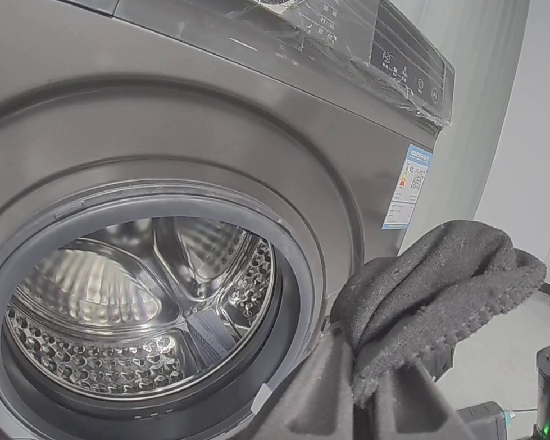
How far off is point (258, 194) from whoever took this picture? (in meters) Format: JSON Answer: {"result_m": 0.247}
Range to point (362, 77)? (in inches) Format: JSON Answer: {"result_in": 8.9}
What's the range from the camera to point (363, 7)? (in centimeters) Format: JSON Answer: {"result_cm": 20.2}
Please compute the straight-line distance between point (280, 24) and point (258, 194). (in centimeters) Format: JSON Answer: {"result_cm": 13.3}
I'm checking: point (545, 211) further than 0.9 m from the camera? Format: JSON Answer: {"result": true}
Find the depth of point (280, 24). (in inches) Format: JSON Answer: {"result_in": 6.8}
